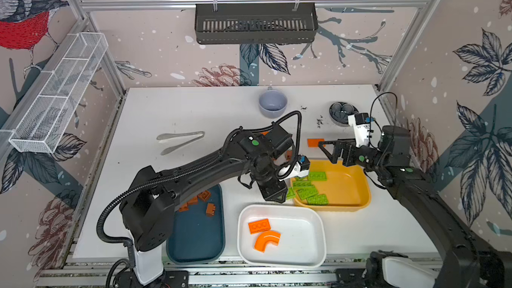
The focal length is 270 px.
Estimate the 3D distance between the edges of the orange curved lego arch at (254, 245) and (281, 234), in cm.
8.9
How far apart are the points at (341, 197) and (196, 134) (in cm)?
56.7
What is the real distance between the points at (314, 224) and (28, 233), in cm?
80.1
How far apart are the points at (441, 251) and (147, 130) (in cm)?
96.3
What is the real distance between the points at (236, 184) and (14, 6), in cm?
81.3
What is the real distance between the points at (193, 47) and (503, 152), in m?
1.03
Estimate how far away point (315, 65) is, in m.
1.22
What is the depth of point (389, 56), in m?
1.17
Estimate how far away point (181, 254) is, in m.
0.81
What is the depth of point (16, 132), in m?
0.66
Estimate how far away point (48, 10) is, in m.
0.85
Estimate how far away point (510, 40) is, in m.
0.67
